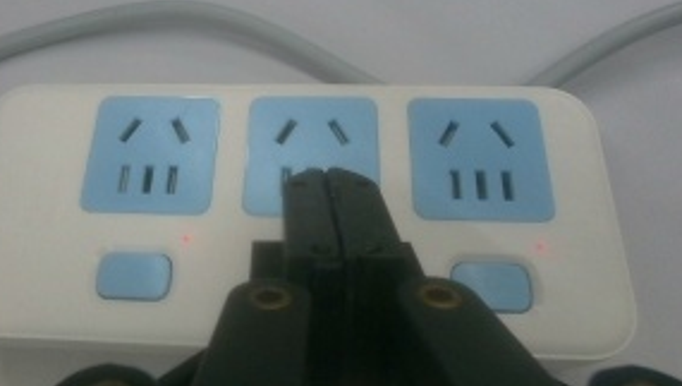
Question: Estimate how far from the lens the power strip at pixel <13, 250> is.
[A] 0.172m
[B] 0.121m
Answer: B

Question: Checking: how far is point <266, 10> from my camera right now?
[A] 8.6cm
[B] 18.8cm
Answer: B

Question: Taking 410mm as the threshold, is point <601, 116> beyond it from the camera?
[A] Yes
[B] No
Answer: B

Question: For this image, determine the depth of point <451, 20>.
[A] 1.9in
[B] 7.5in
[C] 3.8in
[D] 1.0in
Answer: B

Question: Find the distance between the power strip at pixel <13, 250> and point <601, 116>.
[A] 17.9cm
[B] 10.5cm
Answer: A

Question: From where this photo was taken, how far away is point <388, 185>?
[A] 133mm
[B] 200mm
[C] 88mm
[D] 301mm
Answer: A

